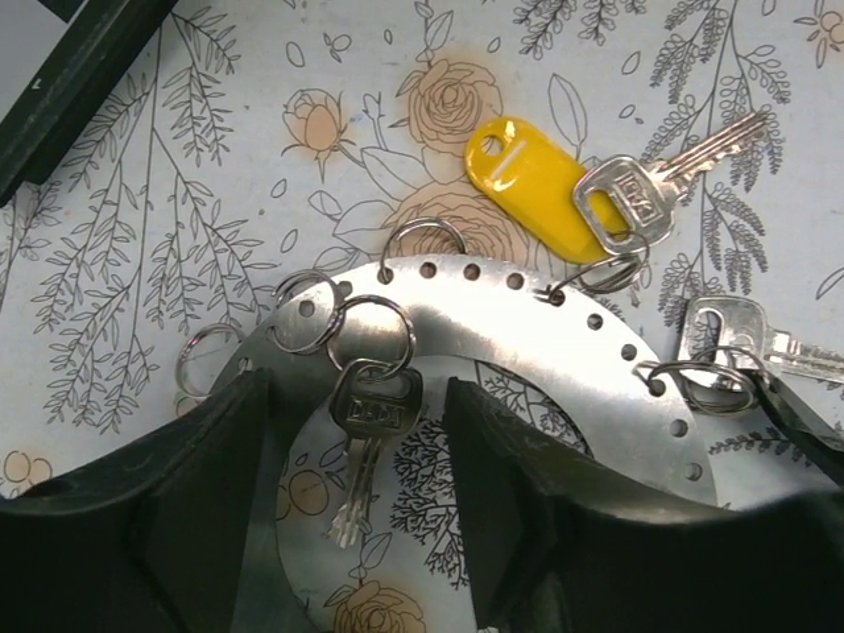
Prompt: My fingers vs the silver key at x=644, y=187: how far apart, left to right?
(A) left 7.4 centimeters (B) right 7.4 centimeters
Response: (B)

Prompt: How far should the end effector advance along its axis to be level with the silver key at x=644, y=187?
(A) 2.4 centimeters (B) 0.9 centimeters (C) 4.0 centimeters (D) 1.4 centimeters
Response: (C)

